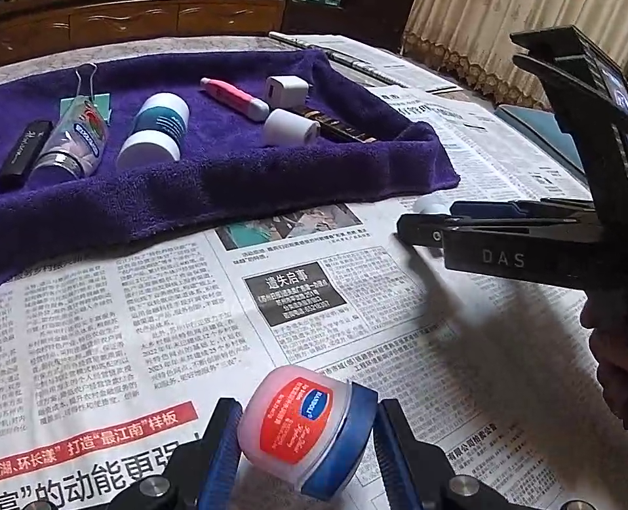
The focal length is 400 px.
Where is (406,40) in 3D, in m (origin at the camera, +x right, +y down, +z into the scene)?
(0.686, -1.621, 2.663)

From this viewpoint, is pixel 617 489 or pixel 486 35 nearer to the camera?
pixel 617 489

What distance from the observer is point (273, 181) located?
0.217 meters

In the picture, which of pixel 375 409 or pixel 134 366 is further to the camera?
pixel 134 366

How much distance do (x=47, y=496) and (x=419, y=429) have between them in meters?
0.146

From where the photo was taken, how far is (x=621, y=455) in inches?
6.22

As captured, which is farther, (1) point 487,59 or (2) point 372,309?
(1) point 487,59

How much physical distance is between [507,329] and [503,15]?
104.18 inches

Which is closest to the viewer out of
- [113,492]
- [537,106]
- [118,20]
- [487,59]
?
[113,492]

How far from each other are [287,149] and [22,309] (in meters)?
0.157

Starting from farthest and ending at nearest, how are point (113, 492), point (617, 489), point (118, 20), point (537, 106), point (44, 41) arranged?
1. point (537, 106)
2. point (118, 20)
3. point (44, 41)
4. point (617, 489)
5. point (113, 492)

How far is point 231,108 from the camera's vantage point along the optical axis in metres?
0.320

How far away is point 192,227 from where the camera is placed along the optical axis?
0.209 meters

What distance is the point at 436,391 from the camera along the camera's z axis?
0.167 meters

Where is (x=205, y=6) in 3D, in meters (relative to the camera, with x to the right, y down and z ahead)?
(-0.546, -1.317, 1.760)

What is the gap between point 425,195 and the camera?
292 mm

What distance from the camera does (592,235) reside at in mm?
130

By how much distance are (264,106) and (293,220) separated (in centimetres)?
12.4

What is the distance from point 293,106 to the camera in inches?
13.47

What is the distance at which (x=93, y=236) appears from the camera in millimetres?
172

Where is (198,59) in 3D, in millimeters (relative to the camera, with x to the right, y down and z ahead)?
(-105, -187, 337)

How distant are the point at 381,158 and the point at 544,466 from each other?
0.657 feet

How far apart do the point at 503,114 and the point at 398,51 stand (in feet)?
7.101
